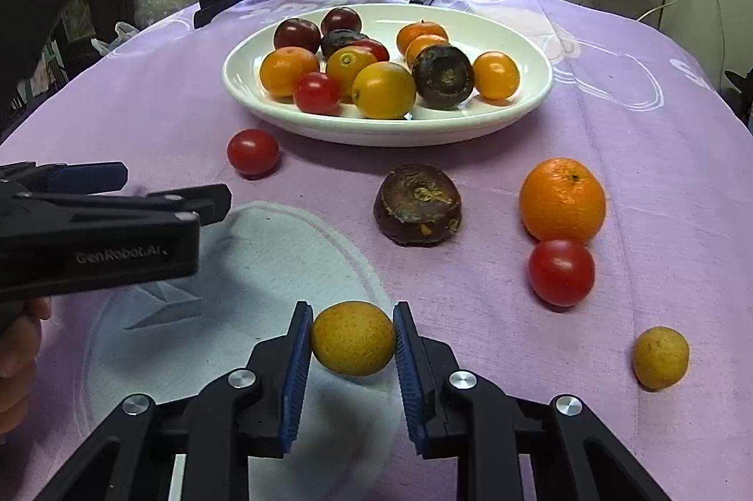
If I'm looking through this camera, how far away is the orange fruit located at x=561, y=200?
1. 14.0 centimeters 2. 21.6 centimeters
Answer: 1
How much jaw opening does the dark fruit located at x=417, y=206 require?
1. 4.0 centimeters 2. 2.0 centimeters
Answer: 1
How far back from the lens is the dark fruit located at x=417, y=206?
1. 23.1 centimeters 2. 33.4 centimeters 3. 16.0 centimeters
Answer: 3
